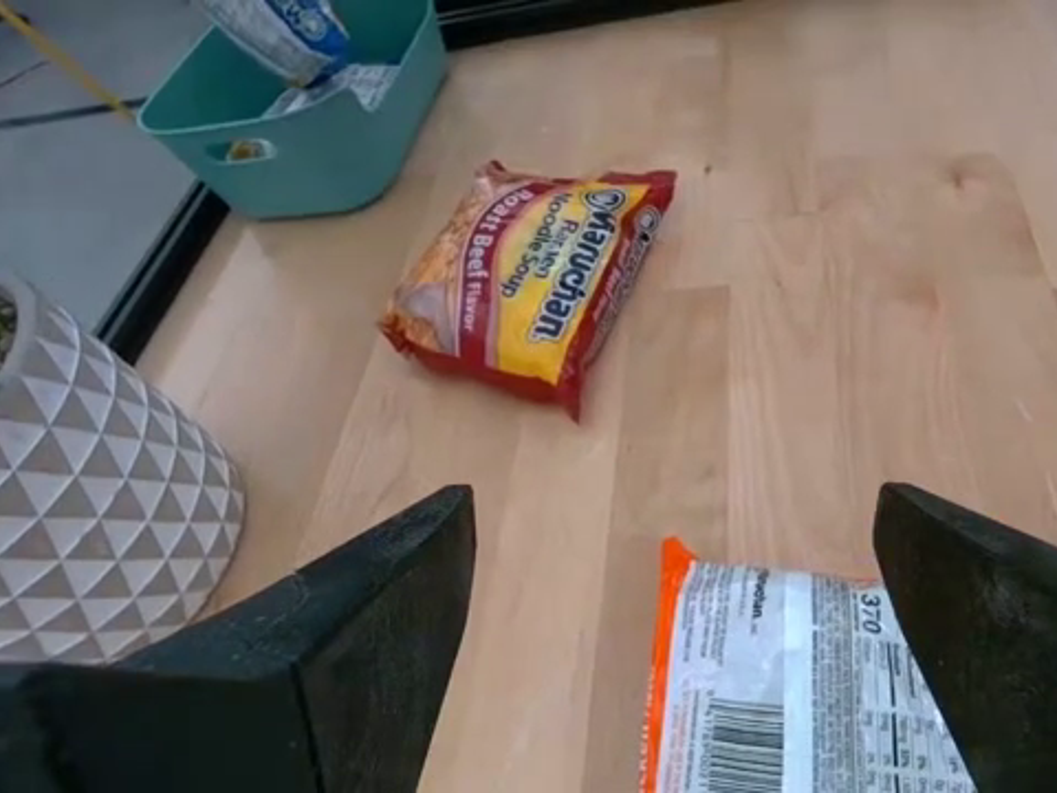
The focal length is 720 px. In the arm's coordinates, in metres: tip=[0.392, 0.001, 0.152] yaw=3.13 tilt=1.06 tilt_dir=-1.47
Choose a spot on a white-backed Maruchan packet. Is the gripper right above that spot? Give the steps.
White-backed Maruchan packet: pixel (800, 683)
Going straight down, the gripper lands at: (742, 743)
Offset right in the image: about 0.019 m
Offset up in the image: about 0.014 m
Image right, in the arm's axes = (cos(yaw), sin(yaw)) = (cos(3.13), sin(3.13)) = (-1.000, 0.012)
Image up, in the arm's axes = (-sin(yaw), cos(yaw)) = (-0.012, -1.000)
Move = offset right * image right + offset up * image up = 0.019 * (-1.000, 0.012) + 0.014 * (-0.012, -1.000) = (-0.019, -0.014) m
Target = tip + move = (0.392, 0.001) + (-0.019, -0.014) = (0.373, -0.013) m
Distance to move = sqrt((-0.019)^2 + (-0.014)^2) = 0.024 m
Lined up (within 0.02 m)? 0.024 >= 0.02, so no
